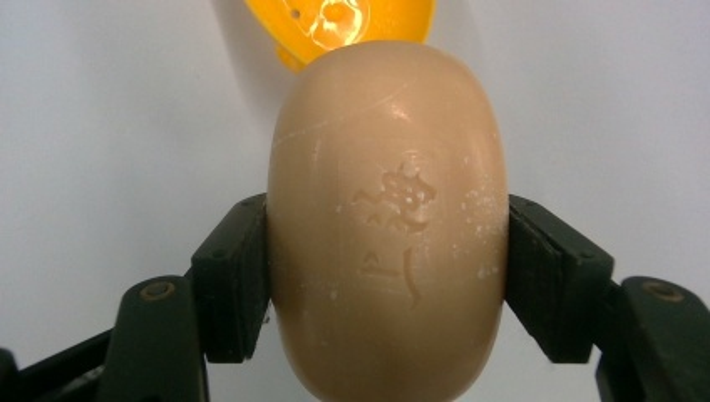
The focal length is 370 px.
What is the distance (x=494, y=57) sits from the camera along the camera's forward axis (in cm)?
18.9

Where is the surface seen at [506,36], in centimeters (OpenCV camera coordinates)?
(8.0, -8.7, 19.0)

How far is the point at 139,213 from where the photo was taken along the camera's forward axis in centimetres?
17.5

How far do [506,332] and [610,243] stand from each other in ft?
0.24

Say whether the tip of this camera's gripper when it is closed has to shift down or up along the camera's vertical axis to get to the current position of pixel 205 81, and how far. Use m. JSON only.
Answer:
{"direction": "up", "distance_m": 0.066}

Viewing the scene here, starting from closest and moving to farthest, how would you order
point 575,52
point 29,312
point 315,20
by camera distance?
point 315,20
point 29,312
point 575,52

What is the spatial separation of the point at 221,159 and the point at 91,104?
6.8cm

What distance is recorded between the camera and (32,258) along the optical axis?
170 mm

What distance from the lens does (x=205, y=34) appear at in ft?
0.59

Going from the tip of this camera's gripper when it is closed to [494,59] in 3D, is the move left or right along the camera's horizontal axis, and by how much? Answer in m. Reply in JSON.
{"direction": "right", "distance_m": 0.065}

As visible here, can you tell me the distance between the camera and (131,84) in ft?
0.58

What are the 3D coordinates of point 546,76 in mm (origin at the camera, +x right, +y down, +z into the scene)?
(101, -66, 191)

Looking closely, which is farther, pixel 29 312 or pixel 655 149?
pixel 655 149

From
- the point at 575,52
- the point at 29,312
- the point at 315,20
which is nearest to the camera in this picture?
the point at 315,20

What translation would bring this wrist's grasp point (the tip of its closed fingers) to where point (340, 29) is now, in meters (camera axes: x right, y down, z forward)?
(-0.014, -0.076, 0.034)

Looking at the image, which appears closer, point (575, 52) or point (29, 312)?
point (29, 312)

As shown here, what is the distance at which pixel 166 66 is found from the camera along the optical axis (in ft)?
0.59

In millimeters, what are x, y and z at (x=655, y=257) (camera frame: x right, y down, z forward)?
(158, 30, 190)

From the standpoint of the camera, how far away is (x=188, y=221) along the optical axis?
0.18 meters

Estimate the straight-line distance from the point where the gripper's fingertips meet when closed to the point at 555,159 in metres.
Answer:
0.13

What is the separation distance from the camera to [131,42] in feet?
0.58

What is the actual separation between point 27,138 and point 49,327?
0.09 m

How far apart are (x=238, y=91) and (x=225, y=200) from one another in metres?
0.05

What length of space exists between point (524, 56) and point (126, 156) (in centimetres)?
20.8

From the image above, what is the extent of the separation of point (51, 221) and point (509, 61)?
0.24 m

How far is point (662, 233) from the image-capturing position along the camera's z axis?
191 mm

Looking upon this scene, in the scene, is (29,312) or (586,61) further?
(586,61)
